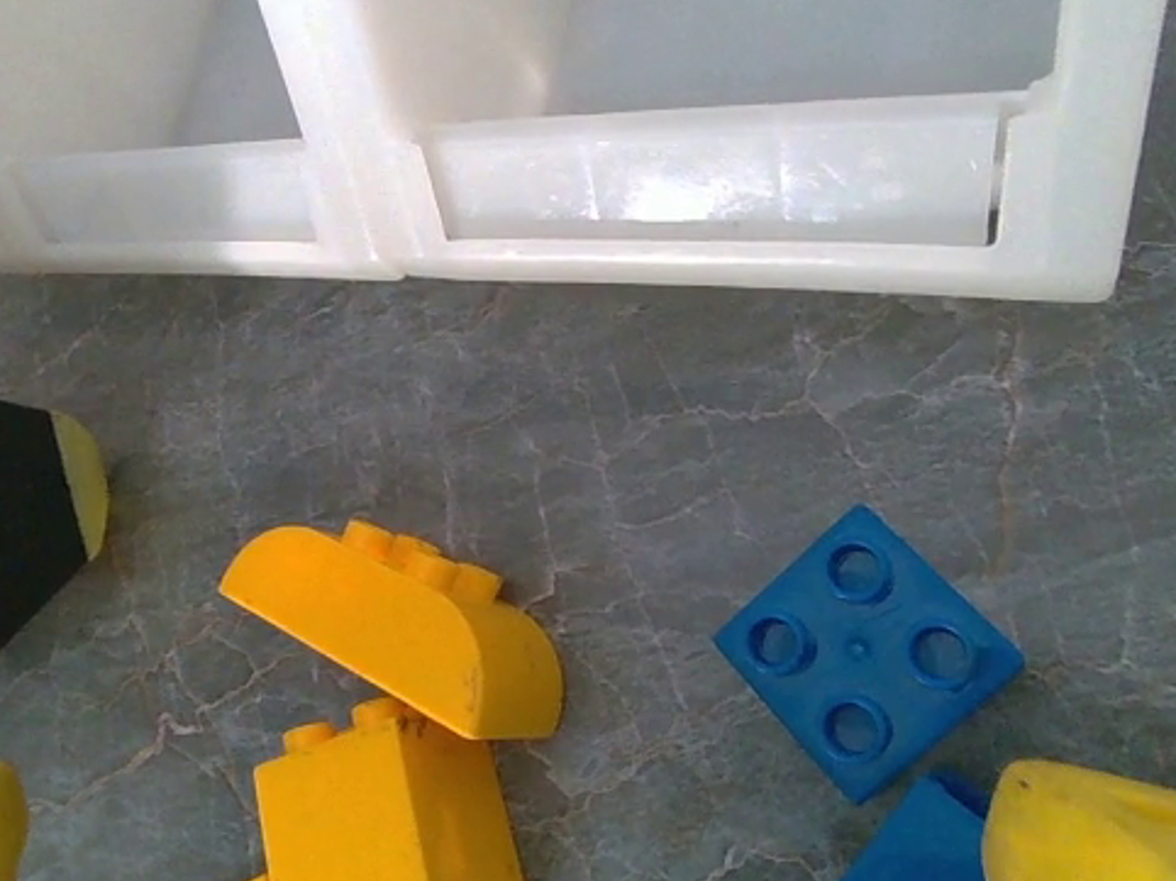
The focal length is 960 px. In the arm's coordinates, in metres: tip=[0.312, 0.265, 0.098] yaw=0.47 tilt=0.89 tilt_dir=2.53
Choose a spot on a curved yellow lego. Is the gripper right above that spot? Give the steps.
Curved yellow lego: at (398, 630)
Where the gripper would land: (746, 783)
Error right in the picture: about -0.049 m
Error up in the picture: about 0.026 m
Picture right, in the arm's axes = (cos(yaw), sin(yaw)) = (cos(0.47), sin(0.47)) = (0.892, 0.453)
Picture up, in the arm's axes = (-sin(yaw), cos(yaw)) = (-0.453, 0.892)
Move = error right * picture right + error up * picture up = -0.049 * (0.892, 0.453) + 0.026 * (-0.453, 0.892) = (-0.055, 0.001) m
New position = tip + move = (0.312, 0.265) + (-0.055, 0.001) = (0.257, 0.266) m
Length of the move = sqrt((-0.055)^2 + 0.001^2) = 0.055 m
Lined up (within 0.02 m)? 0.055 >= 0.02, so no
